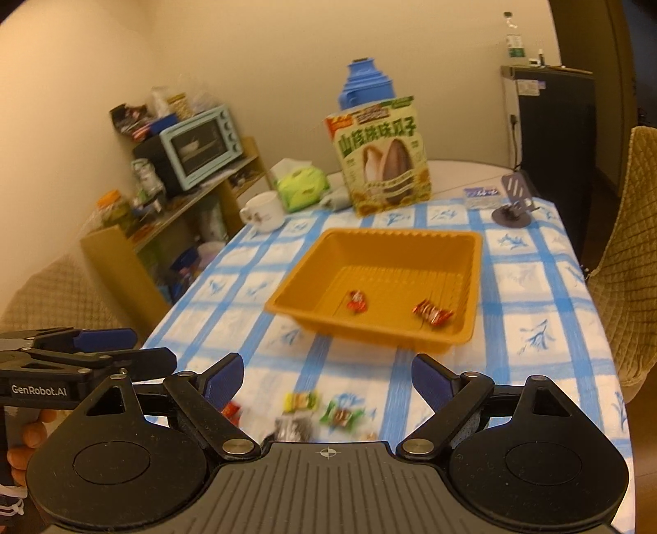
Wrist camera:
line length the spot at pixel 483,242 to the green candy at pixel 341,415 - 39.7 cm.
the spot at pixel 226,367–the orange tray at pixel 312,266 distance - 39.4 cm.
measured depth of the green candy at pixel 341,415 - 32.0 cm.
